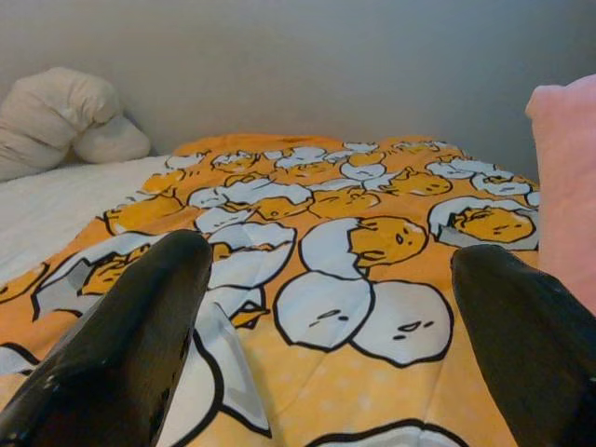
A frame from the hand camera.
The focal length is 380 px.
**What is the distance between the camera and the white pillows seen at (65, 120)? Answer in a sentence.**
The estimated depth of the white pillows seen at (65, 120) from the camera is 1.006 m.

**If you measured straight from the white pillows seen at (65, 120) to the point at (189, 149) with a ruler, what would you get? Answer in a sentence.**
A straight line from the white pillows seen at (65, 120) to the point at (189, 149) would be 0.332 m long.

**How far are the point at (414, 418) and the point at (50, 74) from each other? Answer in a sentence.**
The segment joining the point at (414, 418) and the point at (50, 74) has a length of 1.201 m.

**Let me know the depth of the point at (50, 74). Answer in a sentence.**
The range from the camera to the point at (50, 74) is 1.005 m.

